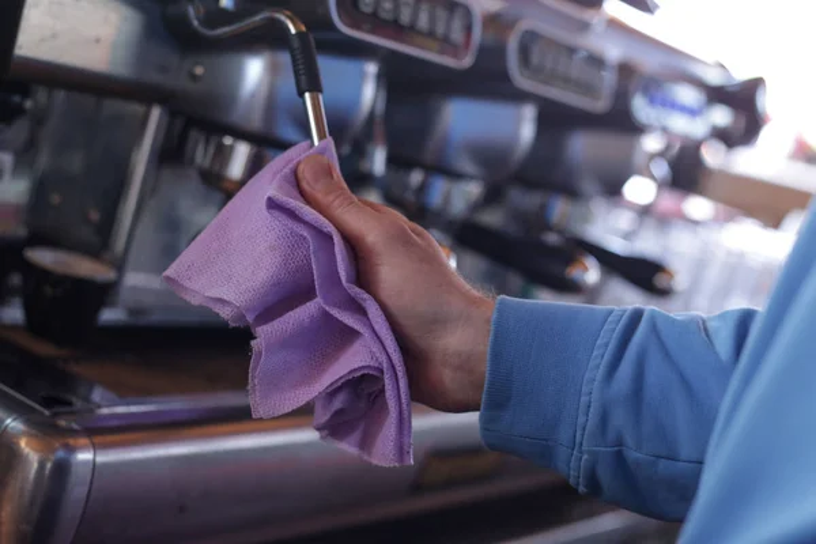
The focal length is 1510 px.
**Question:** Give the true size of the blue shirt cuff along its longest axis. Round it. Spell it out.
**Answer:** eleven centimetres

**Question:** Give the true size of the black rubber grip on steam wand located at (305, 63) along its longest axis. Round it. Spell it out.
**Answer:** four centimetres

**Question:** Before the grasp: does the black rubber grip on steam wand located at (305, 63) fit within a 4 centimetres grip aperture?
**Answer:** yes

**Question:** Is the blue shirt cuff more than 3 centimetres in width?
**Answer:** yes

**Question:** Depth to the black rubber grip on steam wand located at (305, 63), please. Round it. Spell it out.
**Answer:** one hundred eight centimetres

